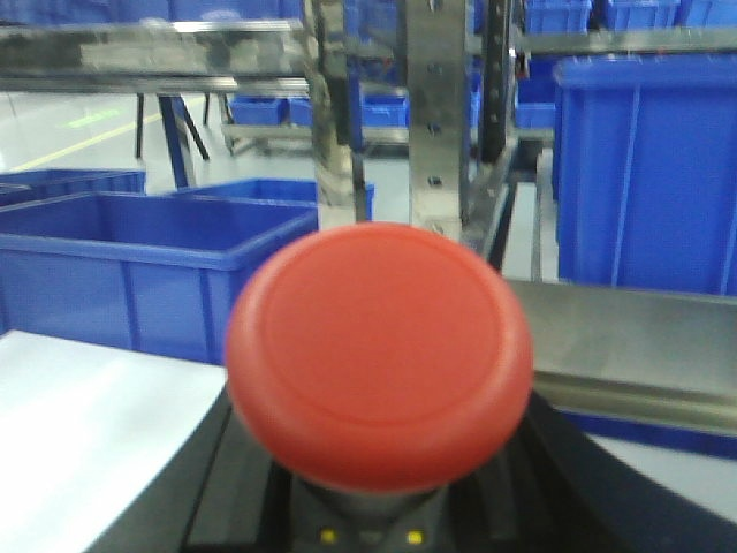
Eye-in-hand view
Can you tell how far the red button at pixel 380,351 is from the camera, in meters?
0.075
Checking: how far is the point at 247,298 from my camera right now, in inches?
3.1
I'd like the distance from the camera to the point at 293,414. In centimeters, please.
6.9
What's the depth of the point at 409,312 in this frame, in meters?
0.078
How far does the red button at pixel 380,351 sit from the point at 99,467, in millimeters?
513
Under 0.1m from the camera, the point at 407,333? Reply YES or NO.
YES
